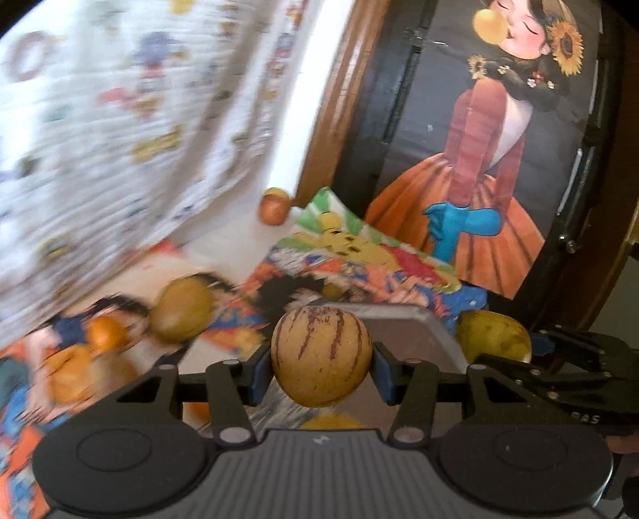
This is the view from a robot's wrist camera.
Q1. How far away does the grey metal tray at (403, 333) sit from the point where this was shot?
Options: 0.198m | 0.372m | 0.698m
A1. 0.372m

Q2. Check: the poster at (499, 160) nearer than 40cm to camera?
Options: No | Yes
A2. No

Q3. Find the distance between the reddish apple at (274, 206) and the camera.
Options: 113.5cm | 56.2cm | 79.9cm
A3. 56.2cm

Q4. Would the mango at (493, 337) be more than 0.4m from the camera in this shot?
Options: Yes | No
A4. No

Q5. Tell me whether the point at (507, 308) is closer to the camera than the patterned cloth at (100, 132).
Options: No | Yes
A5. No

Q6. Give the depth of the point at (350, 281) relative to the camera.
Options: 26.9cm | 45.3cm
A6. 45.3cm

